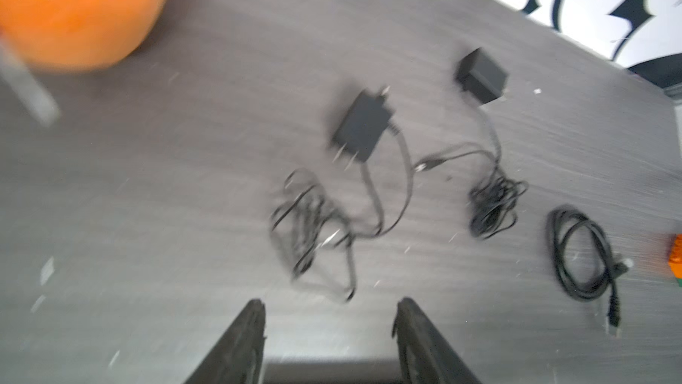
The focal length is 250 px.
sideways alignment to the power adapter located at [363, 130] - 1.4 in to the right
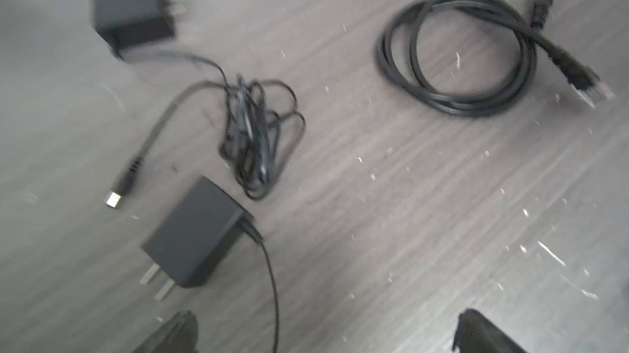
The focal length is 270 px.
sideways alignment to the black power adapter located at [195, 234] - 2.7 in to the left
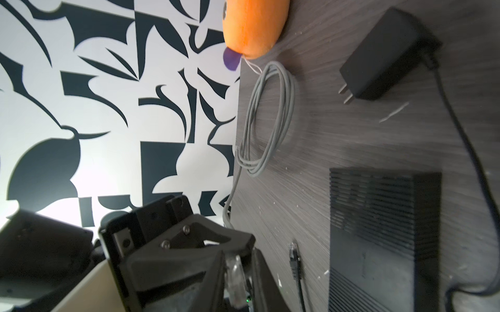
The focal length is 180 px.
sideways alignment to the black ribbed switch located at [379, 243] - 4.0 in to the right
